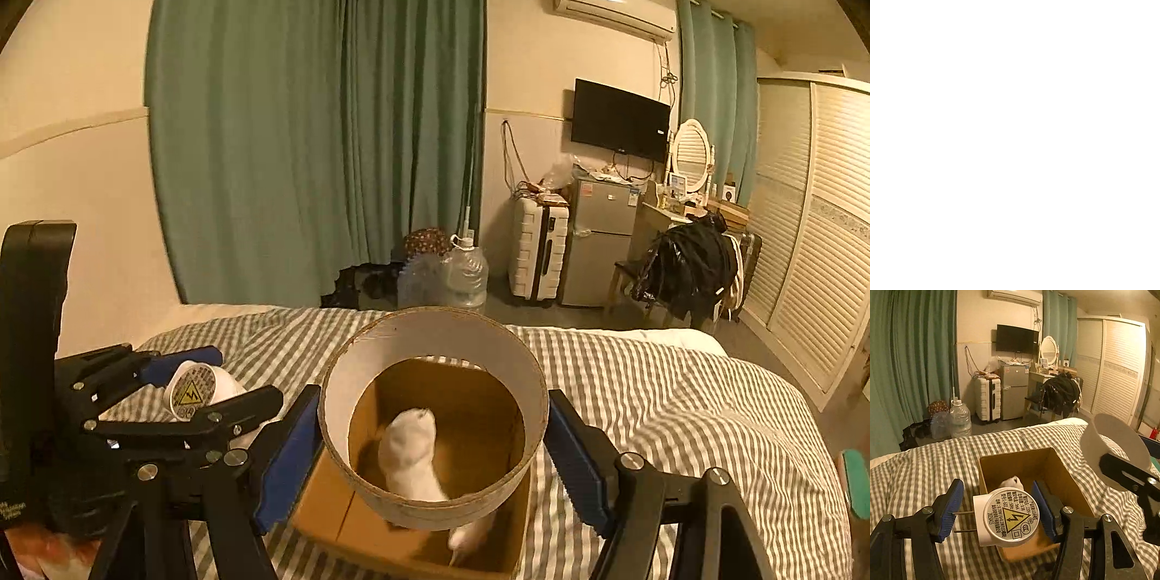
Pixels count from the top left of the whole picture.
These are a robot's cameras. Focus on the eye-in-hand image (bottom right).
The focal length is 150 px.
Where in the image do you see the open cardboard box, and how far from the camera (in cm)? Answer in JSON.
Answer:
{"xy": [1061, 479], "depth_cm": 32.6}

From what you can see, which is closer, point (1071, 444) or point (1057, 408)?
point (1071, 444)

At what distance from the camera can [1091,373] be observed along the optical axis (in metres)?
2.318

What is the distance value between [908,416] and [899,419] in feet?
0.723

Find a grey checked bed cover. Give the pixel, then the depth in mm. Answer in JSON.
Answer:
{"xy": [908, 484], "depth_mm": 251}

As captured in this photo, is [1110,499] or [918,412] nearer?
[1110,499]

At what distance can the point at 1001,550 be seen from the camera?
173mm

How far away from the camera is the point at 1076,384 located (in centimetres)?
142.9

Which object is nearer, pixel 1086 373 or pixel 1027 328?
pixel 1027 328

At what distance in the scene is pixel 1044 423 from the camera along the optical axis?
2137mm

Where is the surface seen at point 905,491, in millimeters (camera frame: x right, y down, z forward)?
(-233, 119, 230)

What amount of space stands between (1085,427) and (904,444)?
180.5 centimetres

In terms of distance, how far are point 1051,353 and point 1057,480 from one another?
2536 mm

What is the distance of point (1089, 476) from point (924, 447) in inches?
21.32

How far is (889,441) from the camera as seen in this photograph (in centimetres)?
103.3

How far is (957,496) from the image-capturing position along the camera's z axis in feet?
0.311

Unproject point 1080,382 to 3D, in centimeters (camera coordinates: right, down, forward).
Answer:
(123.4, -98.2, 238.5)

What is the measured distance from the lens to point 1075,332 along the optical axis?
2.226 m

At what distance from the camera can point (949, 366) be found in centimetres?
180.2
